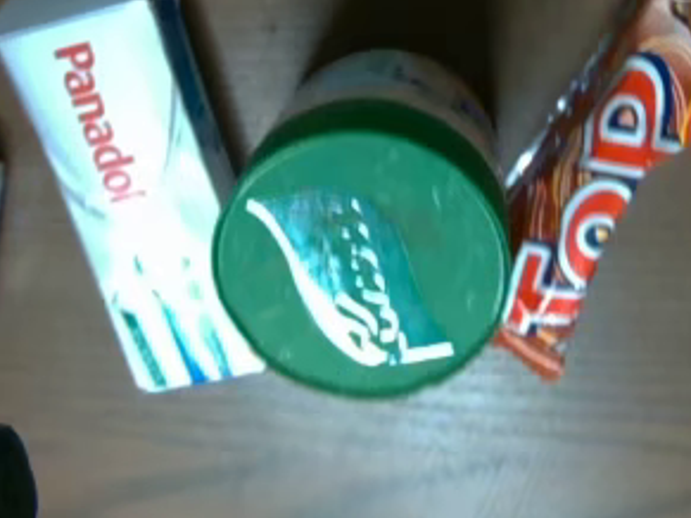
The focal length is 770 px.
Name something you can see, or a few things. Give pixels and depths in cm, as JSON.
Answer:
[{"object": "white Panadol box", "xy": [117, 172], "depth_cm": 22.9}, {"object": "green-lidded jar", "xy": [362, 257], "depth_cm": 16.3}]

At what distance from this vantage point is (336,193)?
0.158 meters

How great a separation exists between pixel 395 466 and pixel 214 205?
0.424ft

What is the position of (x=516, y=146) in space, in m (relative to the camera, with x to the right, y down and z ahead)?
(0.053, -0.035, 0.234)

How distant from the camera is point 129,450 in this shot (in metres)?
0.312

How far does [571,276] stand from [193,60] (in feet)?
0.418

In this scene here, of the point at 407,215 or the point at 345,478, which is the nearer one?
the point at 407,215

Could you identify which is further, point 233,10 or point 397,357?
point 233,10

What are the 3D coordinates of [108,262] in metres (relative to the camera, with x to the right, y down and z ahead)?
(-0.072, 0.001, 0.244)

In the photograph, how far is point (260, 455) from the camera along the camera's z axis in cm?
30.4

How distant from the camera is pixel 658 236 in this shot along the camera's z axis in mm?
242

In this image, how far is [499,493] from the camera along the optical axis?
0.298 m

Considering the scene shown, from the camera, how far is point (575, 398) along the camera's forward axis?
274 millimetres

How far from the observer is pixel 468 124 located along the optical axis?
179mm

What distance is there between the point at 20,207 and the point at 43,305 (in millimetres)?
38

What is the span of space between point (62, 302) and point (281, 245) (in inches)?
5.86

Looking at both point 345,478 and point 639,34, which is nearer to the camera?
point 639,34

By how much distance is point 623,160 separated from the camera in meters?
0.200
